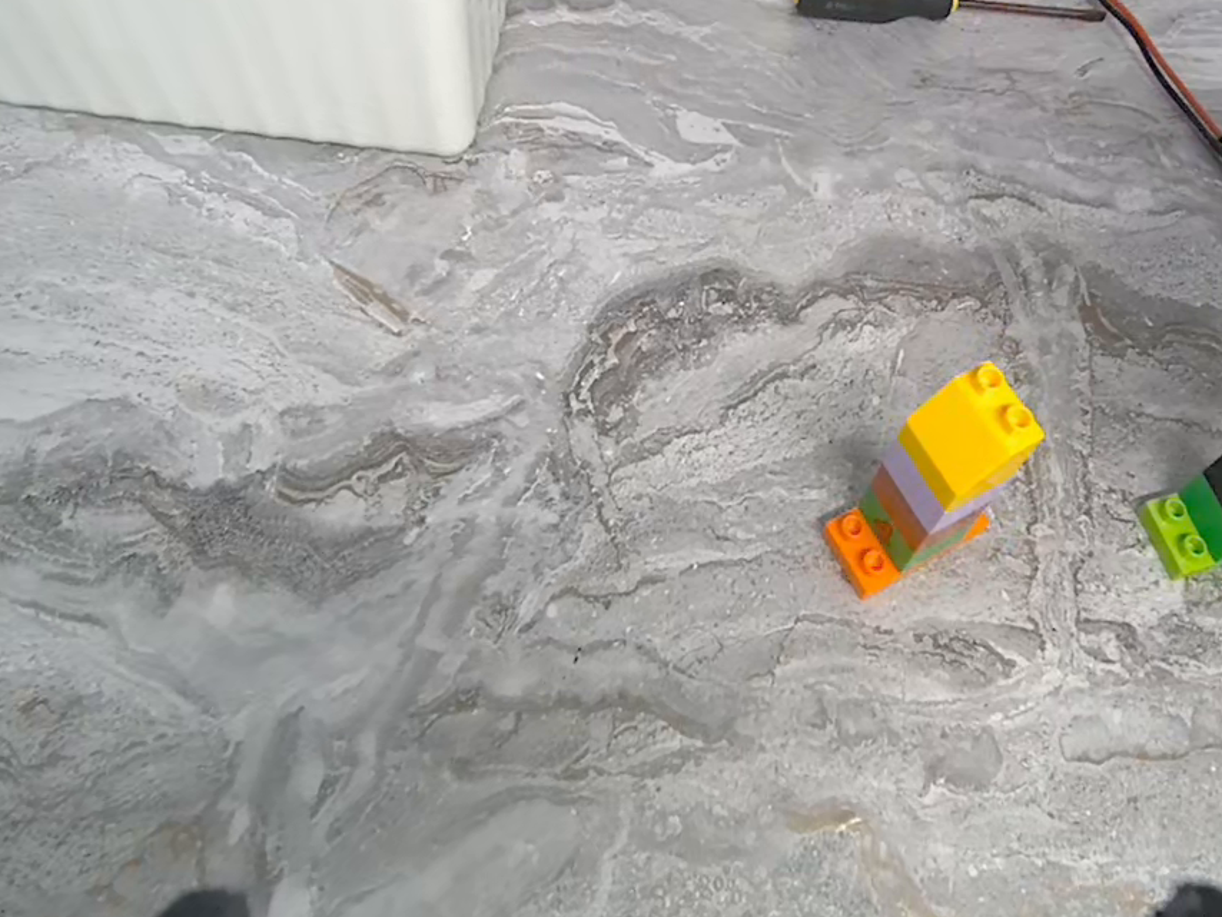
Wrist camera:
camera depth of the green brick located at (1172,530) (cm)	41
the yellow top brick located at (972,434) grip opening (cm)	4
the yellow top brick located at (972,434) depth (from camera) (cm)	32
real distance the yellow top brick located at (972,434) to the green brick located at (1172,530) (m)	0.14
